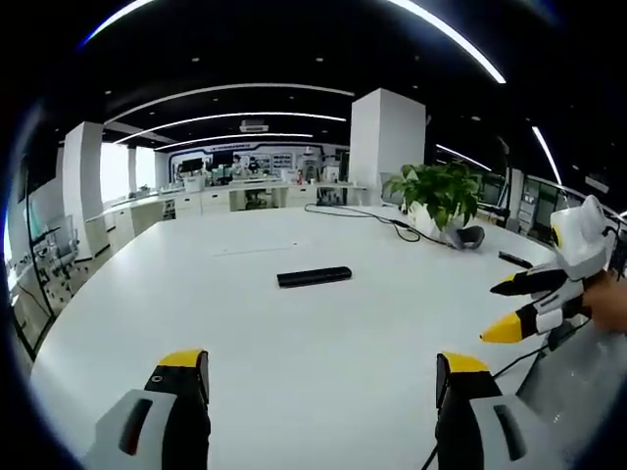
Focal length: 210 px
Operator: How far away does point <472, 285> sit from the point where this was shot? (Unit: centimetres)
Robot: It's about 40.1 cm away.
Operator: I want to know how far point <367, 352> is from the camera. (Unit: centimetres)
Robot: Its depth is about 24.2 cm.
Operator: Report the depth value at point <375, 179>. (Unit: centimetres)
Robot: Somewhere near 314.5 cm.
